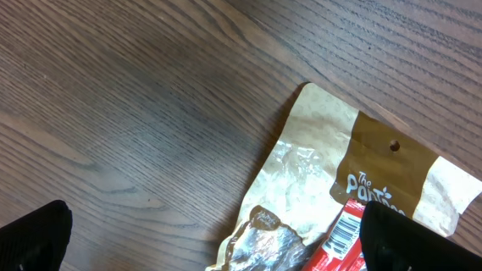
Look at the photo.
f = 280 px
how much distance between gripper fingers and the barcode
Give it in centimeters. 13.6 cm.
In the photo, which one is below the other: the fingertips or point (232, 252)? Point (232, 252).
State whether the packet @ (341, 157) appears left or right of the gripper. Right.
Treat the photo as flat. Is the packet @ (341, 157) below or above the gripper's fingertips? Above.
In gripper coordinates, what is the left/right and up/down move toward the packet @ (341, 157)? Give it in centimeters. Right 8.9 cm, then down 3.3 cm.
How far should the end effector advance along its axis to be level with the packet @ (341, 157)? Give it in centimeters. 8.6 cm.
